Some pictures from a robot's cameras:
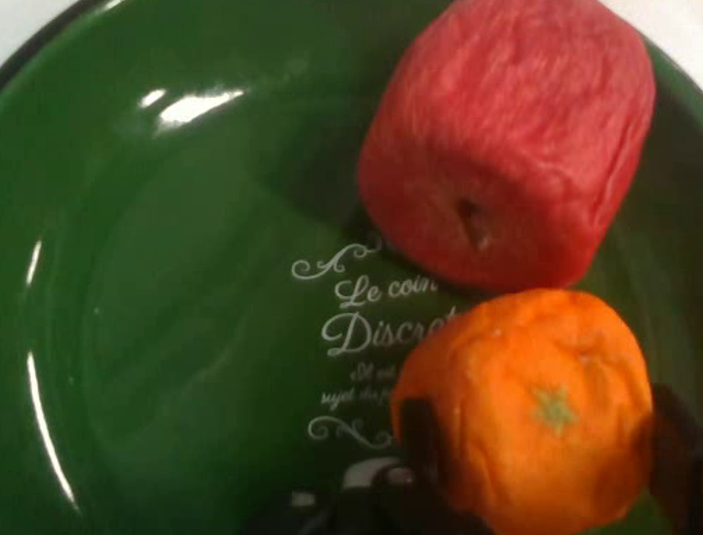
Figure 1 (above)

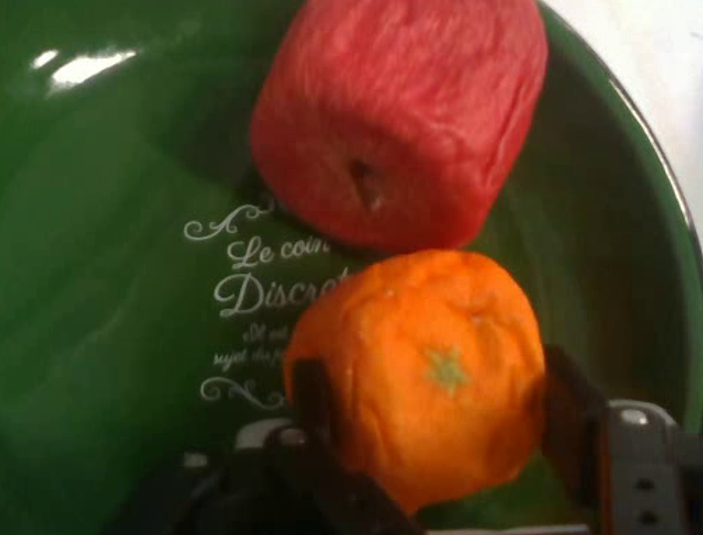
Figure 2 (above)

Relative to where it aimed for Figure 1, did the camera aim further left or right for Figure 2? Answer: right
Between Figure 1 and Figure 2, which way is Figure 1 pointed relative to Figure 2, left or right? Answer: left
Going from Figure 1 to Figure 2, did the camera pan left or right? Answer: right
